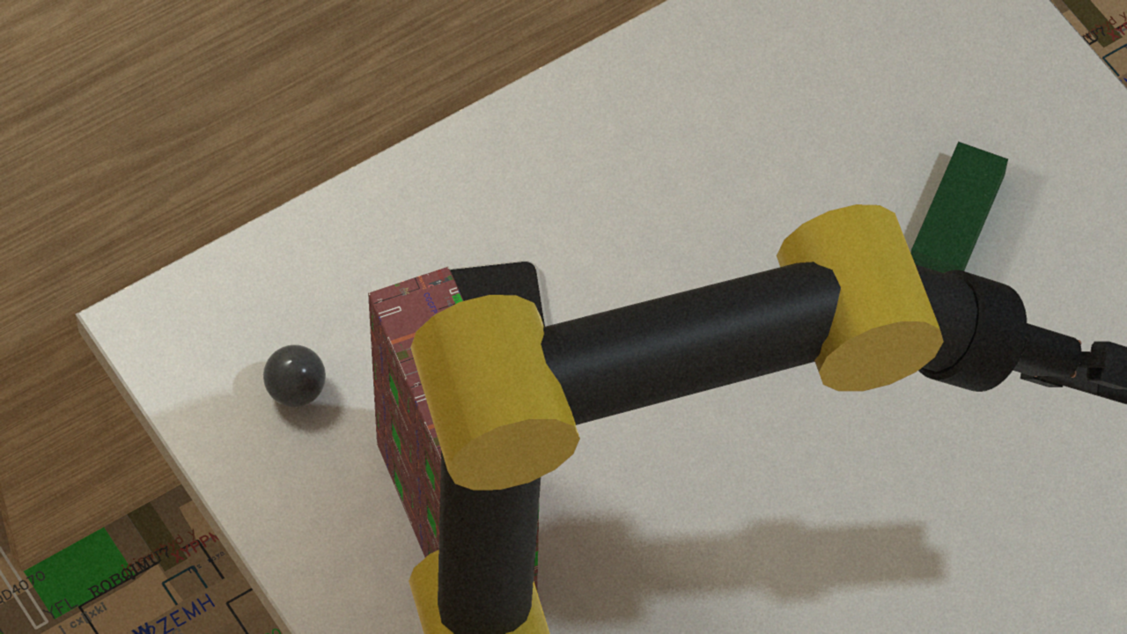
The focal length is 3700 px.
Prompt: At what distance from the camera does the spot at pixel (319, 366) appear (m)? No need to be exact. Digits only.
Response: 2.7

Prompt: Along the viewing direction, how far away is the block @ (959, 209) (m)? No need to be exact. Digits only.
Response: 2.8

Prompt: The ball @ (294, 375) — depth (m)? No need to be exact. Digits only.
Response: 2.6

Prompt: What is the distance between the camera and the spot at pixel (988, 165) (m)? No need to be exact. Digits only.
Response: 2.8

